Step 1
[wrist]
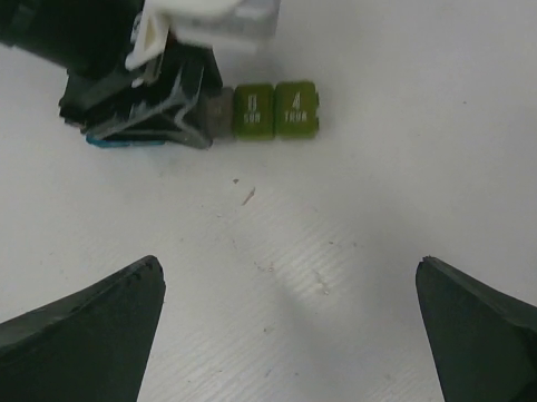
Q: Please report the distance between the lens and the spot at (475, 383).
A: around 3.9 inches
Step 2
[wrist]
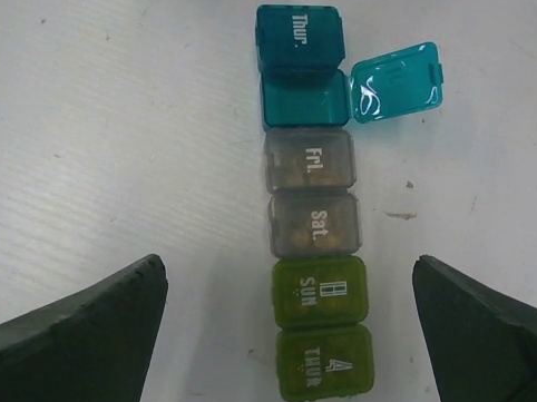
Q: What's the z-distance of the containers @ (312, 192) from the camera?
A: around 7.4 inches
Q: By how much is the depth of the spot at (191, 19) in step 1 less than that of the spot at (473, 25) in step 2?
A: 2.7 inches
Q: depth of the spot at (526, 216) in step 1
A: around 11.3 inches
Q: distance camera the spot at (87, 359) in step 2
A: around 3.7 inches
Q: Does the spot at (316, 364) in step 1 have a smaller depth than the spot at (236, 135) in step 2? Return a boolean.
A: false
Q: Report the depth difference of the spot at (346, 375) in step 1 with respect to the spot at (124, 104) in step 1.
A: around 2.3 inches
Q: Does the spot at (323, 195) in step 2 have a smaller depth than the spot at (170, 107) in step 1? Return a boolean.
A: true
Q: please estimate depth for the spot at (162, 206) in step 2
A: around 7.9 inches
